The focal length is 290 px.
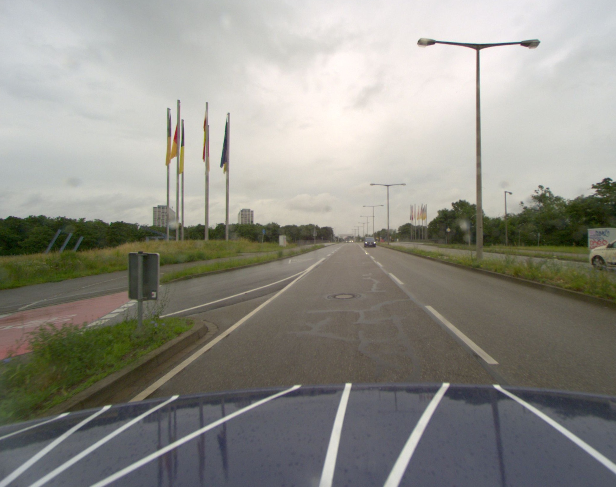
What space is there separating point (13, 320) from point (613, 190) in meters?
54.4

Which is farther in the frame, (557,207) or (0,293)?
(557,207)

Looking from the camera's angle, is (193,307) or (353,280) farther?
(353,280)

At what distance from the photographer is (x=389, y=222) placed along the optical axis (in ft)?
148

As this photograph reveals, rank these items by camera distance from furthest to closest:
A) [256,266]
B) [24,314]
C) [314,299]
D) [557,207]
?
[557,207]
[256,266]
[24,314]
[314,299]

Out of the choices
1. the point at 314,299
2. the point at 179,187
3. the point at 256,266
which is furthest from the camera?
the point at 179,187

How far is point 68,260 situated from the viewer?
708 inches

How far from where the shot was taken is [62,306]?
10.7m

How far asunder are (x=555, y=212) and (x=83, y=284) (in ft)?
201

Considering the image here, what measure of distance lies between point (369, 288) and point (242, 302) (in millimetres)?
4061

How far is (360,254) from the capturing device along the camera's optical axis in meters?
28.7

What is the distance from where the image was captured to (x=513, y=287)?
8147 millimetres

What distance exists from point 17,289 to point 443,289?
16115mm

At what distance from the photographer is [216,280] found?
14215mm

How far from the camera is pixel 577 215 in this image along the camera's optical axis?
1393 inches

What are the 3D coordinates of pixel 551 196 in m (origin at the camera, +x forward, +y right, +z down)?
(52.02, 49.82, -9.59)

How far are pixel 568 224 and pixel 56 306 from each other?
59.0 m

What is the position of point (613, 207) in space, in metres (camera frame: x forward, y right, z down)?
(33.24, 41.29, -4.79)

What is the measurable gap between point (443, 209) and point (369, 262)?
53.5 metres

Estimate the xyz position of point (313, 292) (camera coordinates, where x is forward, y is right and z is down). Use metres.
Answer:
(9.30, 0.24, 1.55)

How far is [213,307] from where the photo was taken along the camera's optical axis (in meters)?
8.05

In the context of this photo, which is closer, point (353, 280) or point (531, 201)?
point (353, 280)

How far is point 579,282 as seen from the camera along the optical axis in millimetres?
6156
